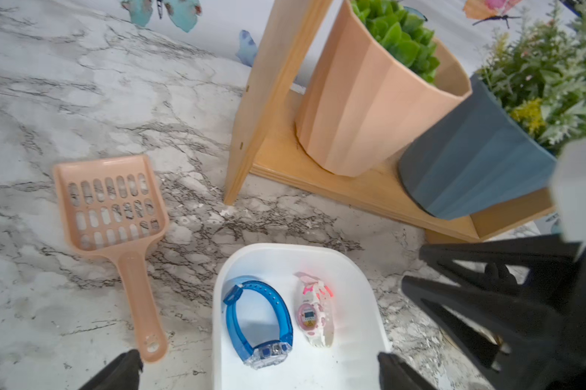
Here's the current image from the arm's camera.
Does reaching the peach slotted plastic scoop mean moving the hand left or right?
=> left
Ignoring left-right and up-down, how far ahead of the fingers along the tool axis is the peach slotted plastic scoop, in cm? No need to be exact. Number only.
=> 18
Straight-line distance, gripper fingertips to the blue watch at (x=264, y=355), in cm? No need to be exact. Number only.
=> 13
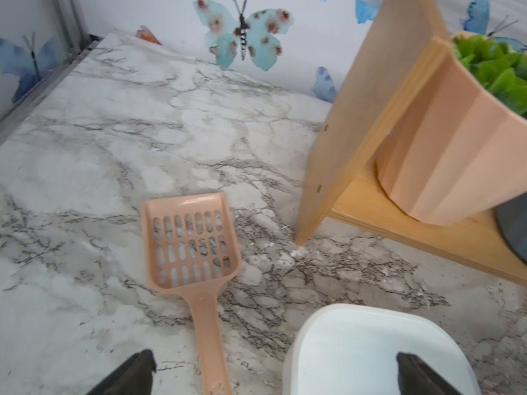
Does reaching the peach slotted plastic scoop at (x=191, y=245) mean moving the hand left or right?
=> left
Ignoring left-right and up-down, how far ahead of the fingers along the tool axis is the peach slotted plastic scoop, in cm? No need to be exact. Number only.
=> 17
